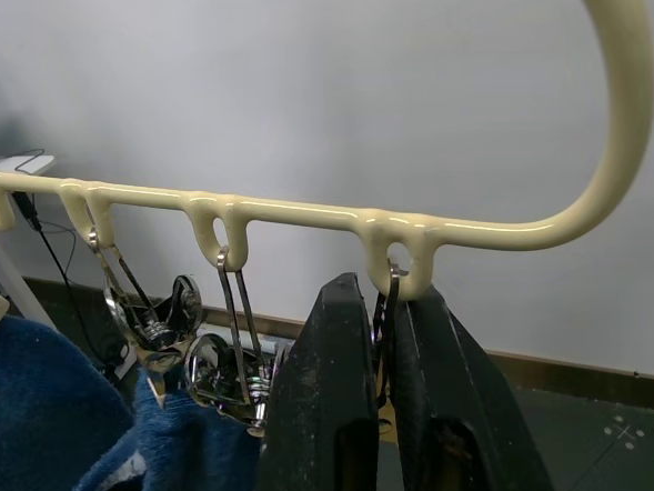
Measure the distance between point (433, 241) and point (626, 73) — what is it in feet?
0.131

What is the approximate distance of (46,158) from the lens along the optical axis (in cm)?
99.5

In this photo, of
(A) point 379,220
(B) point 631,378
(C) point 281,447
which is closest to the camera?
(C) point 281,447

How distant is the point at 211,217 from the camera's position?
0.098 meters

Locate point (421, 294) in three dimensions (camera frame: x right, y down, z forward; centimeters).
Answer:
(1.8, 0.9, 8.3)

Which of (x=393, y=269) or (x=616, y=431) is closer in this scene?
(x=393, y=269)

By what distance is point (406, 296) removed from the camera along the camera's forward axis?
0.273 feet

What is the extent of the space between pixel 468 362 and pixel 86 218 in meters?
0.096

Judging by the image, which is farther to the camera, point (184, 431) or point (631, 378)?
point (631, 378)

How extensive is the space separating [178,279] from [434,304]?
2.89 inches

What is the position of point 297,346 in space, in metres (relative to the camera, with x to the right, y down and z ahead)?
(-0.005, 0.017, 0.075)

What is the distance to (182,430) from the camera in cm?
11.8

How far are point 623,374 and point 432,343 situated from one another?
103.1cm

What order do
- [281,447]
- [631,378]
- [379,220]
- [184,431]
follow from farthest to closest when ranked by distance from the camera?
1. [631,378]
2. [184,431]
3. [379,220]
4. [281,447]

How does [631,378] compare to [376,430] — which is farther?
[631,378]

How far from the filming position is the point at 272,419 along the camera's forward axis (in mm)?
63

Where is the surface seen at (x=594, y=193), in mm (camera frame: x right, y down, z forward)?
(43, -8, 69)

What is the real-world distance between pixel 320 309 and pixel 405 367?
0.019 meters

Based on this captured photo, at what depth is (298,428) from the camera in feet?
0.200

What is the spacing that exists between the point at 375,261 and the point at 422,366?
0.024 metres

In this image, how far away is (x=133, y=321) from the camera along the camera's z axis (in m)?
0.117

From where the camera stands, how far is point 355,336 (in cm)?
7.4

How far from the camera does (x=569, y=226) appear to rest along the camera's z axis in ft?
0.233
